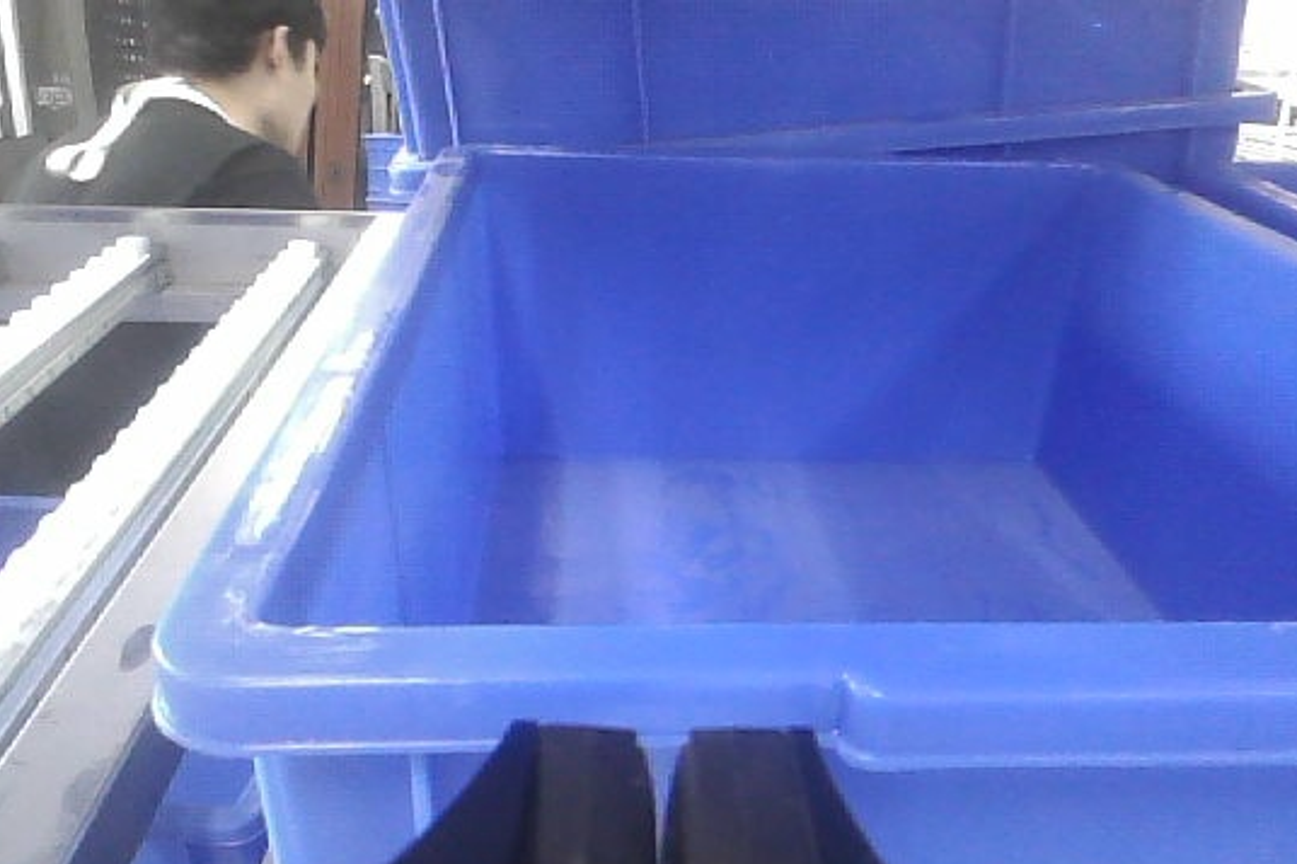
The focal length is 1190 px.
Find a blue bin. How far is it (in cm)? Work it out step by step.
Pixel: (1126, 83)
Opposite edges: (400, 87), (1232, 87)
Size in pixels = 1232 - 400 = 832 px
Real size ~ 43.1 cm
Depth = focal length * real size / size in pixels = 1190 * 43.1 / 832 = 61.6 cm
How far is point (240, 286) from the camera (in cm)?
107.4
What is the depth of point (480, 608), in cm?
52.9
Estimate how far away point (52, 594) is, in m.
0.555
